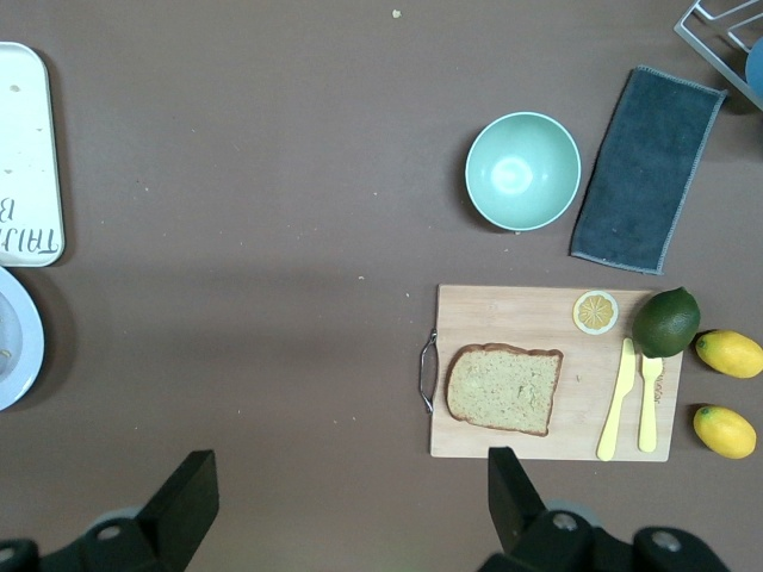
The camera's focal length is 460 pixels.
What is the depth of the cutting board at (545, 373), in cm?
60.7
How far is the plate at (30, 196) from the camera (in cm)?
55.4
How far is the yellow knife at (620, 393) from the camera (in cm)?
63.4
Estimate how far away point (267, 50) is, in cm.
55.1
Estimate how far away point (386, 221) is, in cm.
58.4
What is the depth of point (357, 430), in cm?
62.8
